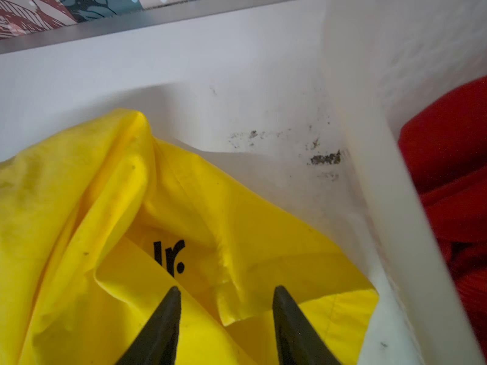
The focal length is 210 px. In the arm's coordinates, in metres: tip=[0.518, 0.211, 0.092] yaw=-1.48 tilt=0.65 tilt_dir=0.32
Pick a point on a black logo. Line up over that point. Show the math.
Black logo: at (169, 257)
Going straight down, the gripper lands at: (241, 261)
Offset right in the image ~ -0.055 m
Offset up in the image ~ 0.004 m
Image right, in the arm's axes = (cos(yaw), sin(yaw)) = (cos(-1.48), sin(-1.48)) = (0.091, -0.996)
Image up, in the arm's axes = (-sin(yaw), cos(yaw)) = (0.996, 0.091)
Move = offset right * image right + offset up * image up = -0.055 * (0.091, -0.996) + 0.004 * (0.996, 0.091) = (-0.001, 0.055) m
Target = tip + move = (0.518, 0.211) + (-0.001, 0.055) = (0.517, 0.266) m
Length of the move = sqrt((-0.001)**2 + 0.055**2) = 0.055 m
Already lined up (within 0.02 m)? 0.055 >= 0.02, so no
